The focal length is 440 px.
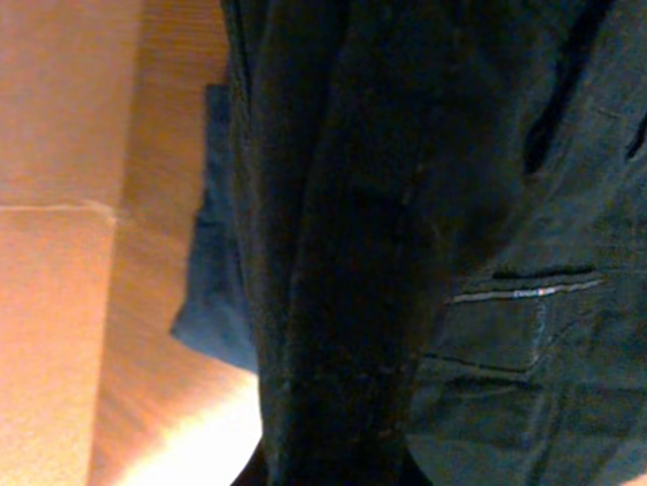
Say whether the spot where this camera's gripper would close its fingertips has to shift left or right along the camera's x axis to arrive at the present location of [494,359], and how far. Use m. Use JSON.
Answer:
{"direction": "right", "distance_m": 0.107}

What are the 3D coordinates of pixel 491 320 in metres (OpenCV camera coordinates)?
(0.106, 0.049, 0.273)

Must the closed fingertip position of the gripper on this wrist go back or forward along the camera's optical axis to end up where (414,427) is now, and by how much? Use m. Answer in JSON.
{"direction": "forward", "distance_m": 0.191}

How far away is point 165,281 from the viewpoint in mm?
454

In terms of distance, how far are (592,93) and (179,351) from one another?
0.412m

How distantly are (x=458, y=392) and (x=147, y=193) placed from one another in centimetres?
35.6

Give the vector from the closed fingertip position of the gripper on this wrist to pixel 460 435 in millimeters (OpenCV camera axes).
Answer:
(88, 92, 188)

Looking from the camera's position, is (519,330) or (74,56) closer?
(519,330)

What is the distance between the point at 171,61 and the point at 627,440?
1.554ft

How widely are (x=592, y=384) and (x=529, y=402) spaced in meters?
0.039

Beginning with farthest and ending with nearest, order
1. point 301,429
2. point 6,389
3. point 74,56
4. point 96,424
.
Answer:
1. point 96,424
2. point 6,389
3. point 74,56
4. point 301,429

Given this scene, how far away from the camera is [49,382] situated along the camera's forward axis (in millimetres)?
509

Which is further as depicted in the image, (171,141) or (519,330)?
(171,141)

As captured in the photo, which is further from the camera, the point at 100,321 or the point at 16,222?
the point at 100,321

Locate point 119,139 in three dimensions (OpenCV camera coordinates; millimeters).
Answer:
(-219, -111, 475)

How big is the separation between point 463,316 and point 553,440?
96mm

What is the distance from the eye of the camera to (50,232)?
46.7 cm

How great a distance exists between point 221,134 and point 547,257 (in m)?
0.282

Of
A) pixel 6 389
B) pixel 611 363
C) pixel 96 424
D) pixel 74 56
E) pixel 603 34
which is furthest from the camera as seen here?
pixel 96 424

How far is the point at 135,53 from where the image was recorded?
1.500 feet

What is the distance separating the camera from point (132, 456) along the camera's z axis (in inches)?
19.94

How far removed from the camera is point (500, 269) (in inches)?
10.41

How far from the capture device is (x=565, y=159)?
0.774 ft

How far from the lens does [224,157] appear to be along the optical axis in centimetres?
39.0

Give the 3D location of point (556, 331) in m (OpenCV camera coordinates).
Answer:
(0.145, 0.055, 0.266)

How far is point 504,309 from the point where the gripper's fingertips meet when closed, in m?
0.208

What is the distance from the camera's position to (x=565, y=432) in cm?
26.6
